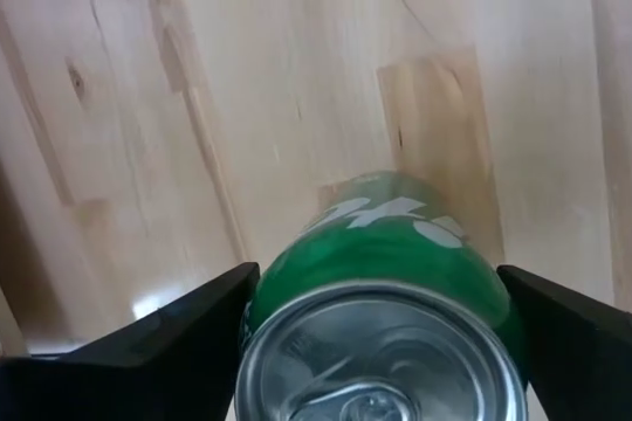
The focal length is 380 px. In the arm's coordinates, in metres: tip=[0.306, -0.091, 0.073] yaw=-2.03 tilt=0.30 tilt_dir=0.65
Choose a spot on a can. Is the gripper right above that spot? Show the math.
Can: pixel (383, 331)
Spot straight below the gripper: (378, 280)
Gap right in the picture ≈ 0.008 m
Gap up in the picture ≈ 0.006 m (as if seen from straight overhead; perspective puts the point's pixel below the landing spot)
Picture right, in the arm's axes = (cos(yaw), sin(yaw)) = (cos(-2.03), sin(-2.03)) = (-0.443, -0.896)
Picture up, in the arm's axes = (-sin(yaw), cos(yaw)) = (0.896, -0.443)
Move = gap right × picture right + gap up × picture up = 0.008 × (-0.443, -0.896) + 0.006 × (0.896, -0.443) = (0.002, -0.010) m
Goal = tip + move = (0.306, -0.091) + (0.002, -0.010) = (0.308, -0.101) m
Distance to move = √(0.002² + (-0.010)²) = 0.010 m
Lined up (within 0.02 m)? 0.010 < 0.02, so yes
